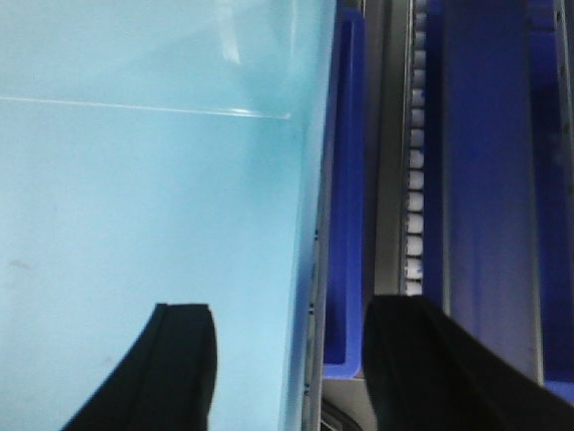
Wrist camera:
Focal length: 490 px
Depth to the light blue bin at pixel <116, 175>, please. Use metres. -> 0.227
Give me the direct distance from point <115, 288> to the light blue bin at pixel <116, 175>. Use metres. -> 0.051
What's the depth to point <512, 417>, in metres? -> 0.077
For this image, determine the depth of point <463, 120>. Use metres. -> 0.231
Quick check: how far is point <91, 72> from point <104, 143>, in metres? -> 0.033
